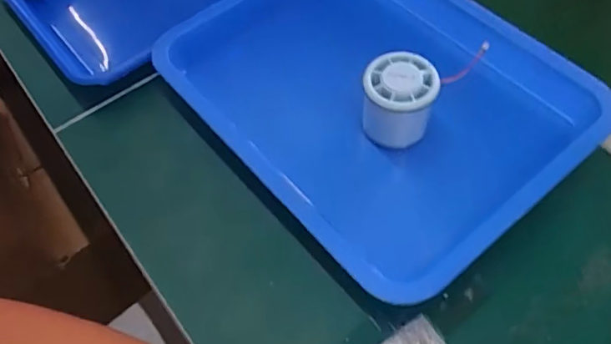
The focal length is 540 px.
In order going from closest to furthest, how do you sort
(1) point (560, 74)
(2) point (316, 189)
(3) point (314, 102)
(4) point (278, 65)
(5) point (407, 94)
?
(5) point (407, 94), (1) point (560, 74), (4) point (278, 65), (3) point (314, 102), (2) point (316, 189)

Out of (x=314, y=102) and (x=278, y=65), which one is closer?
(x=278, y=65)

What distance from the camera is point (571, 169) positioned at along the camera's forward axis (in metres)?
0.401

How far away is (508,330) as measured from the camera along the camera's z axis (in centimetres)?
37.3

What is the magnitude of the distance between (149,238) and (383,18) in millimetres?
359

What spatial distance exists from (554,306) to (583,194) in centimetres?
8.5

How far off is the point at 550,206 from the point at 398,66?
0.497 ft

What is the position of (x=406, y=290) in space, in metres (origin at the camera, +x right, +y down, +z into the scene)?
(0.067, 0.078, 0.358)

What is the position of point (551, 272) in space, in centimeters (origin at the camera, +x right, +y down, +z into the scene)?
(17.1, 7.0, 37.7)

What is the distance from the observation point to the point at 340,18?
2.023 ft

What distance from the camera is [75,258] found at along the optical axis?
76.4cm

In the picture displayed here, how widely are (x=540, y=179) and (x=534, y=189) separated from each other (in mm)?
10

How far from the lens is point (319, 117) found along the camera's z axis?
73.2 centimetres

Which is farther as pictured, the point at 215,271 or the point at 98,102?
the point at 98,102

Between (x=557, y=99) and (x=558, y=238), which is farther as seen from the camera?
(x=557, y=99)

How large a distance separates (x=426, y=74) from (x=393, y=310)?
7.05 inches

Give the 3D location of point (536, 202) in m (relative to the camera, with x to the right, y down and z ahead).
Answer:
(0.163, 0.021, 0.383)

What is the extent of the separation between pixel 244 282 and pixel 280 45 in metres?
0.315

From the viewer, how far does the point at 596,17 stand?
0.949 metres

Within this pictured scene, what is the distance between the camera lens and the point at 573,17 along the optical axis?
94.8 cm

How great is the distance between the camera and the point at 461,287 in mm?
380

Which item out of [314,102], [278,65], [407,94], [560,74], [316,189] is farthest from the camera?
[316,189]

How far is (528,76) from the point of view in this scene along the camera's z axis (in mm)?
486
